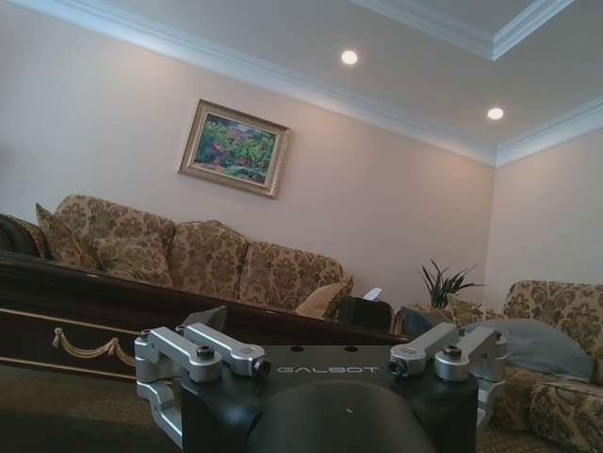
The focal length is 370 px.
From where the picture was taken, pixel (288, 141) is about 319 cm away.
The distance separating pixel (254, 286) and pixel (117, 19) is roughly 239 cm.
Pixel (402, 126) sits 353 cm from the camera.
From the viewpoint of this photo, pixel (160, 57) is 300 cm away.
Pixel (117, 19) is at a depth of 292 cm.
